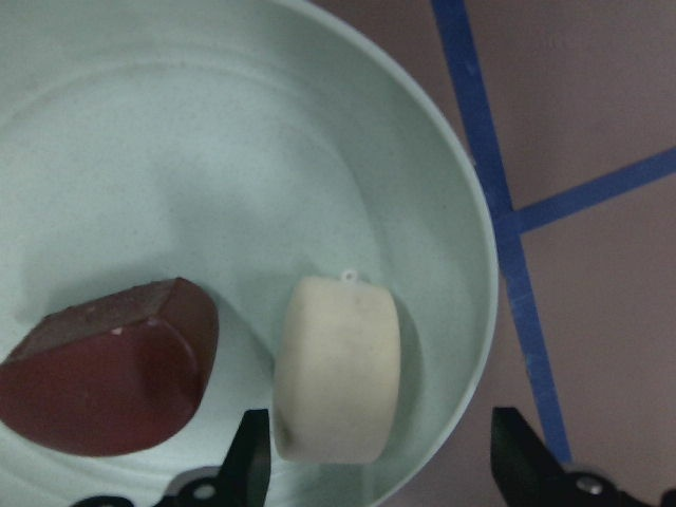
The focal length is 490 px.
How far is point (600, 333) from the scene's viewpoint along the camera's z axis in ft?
0.628

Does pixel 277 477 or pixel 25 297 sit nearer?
pixel 25 297

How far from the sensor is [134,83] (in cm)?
13.1

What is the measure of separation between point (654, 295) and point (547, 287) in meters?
0.046

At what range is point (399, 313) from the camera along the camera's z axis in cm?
16.8

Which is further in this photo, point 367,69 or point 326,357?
point 326,357

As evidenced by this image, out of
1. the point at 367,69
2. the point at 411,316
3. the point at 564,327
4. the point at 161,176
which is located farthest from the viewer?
the point at 564,327

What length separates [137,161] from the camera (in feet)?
0.459

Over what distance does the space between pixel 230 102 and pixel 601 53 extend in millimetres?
114

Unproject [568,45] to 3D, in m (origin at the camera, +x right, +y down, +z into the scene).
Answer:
(0.069, -0.063, 0.149)

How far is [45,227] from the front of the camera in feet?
0.468

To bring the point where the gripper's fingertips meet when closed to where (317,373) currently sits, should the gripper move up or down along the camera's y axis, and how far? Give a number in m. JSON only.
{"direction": "up", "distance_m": 0.022}

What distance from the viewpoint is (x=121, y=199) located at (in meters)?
0.143

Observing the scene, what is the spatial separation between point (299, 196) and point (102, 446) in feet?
0.291

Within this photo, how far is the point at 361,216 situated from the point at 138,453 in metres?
0.119

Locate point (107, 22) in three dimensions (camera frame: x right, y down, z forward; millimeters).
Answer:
(-56, -55, 117)

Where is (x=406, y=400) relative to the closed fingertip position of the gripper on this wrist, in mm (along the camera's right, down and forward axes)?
(11, -4, 17)

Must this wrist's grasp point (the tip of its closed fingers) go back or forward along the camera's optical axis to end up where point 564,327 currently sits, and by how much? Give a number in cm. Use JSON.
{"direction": "forward", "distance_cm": 2.8}

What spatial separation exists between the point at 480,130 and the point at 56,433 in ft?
0.491

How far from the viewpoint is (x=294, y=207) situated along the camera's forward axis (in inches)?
5.97

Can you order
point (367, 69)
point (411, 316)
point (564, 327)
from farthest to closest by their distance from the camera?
1. point (564, 327)
2. point (411, 316)
3. point (367, 69)

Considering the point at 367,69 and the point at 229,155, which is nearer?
the point at 367,69

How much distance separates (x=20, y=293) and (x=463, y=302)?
5.39 inches

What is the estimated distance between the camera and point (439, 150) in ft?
0.433

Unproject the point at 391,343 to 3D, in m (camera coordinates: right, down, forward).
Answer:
(0.015, 0.029, 0.153)

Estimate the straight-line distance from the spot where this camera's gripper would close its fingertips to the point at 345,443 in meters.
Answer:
0.013

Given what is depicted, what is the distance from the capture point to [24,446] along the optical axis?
0.542ft
